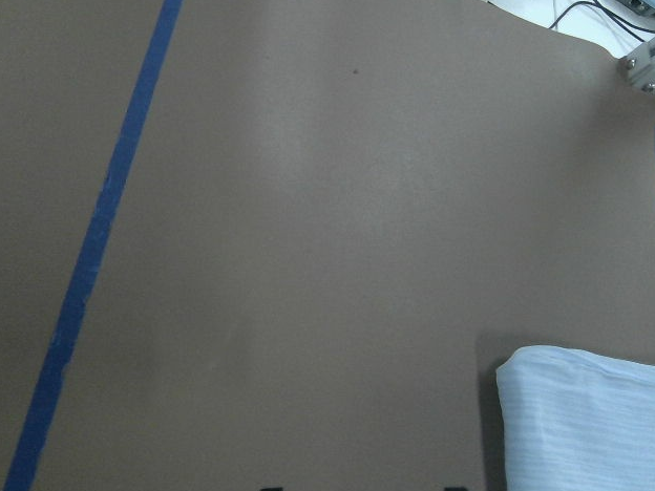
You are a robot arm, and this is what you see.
Question: Could you estimate how far pixel (211, 180) is from the camera (centimeters)?
Answer: 26.5 cm

Question: Could you estimate how far pixel (296, 331) is from the camera (centimeters)?
Answer: 25.3 cm

Question: Could you estimate how far pixel (313, 76) is from the camera (centimeters)?
Answer: 31.3 cm

Question: Could you estimate how far pixel (48, 150) is from the camera (centimeters)?
Answer: 24.1 cm

Question: Could you estimate how far pixel (13, 112) is from the camera (centimeters)?
Answer: 24.1 cm

Question: Could you estimate how far pixel (261, 397) is from the camera (centimeters)?
Answer: 23.6 cm

